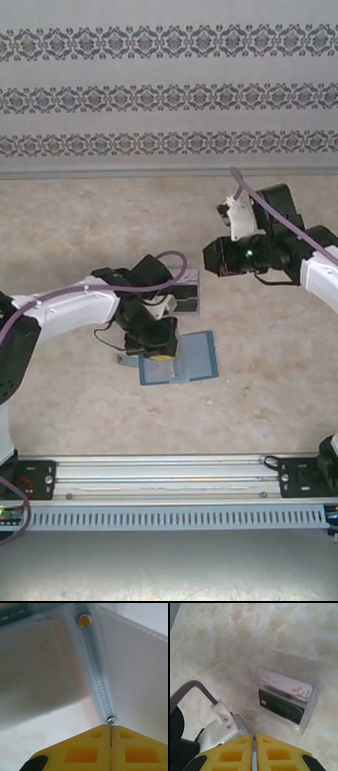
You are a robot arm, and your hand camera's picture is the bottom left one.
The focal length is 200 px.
- jaw tips to the small rivet at pixel <111, 719> forward along the approach axis: 29 millimeters
